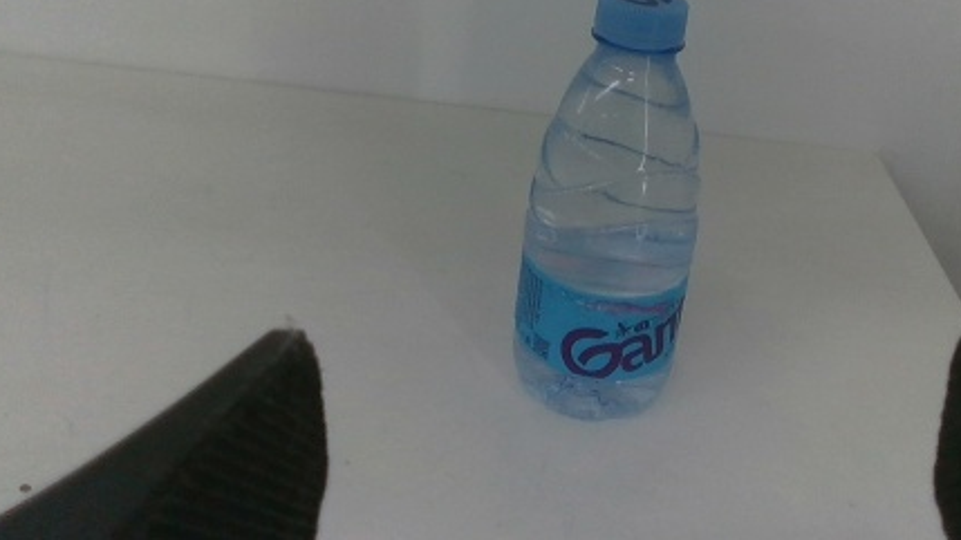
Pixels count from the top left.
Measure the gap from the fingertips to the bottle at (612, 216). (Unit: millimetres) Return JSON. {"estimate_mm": 235}
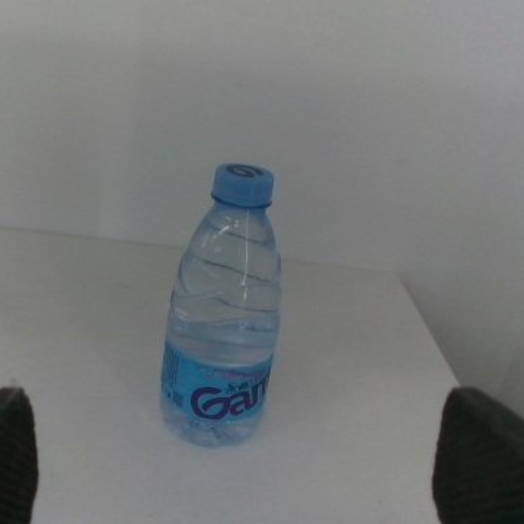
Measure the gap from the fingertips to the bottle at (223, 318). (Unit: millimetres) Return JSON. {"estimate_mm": 236}
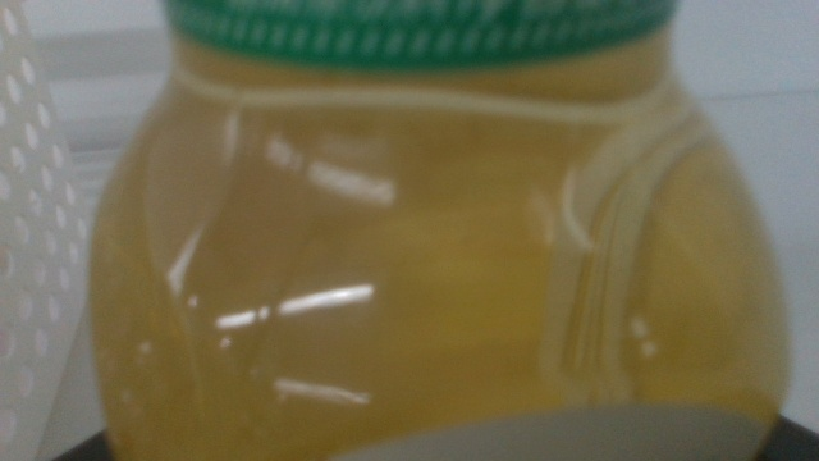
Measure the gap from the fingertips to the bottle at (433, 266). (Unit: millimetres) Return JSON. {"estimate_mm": 132}
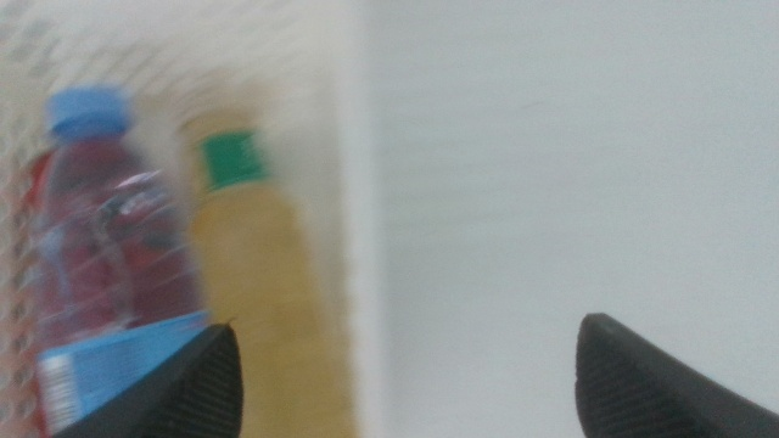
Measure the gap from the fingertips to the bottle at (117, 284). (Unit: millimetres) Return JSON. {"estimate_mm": 149}
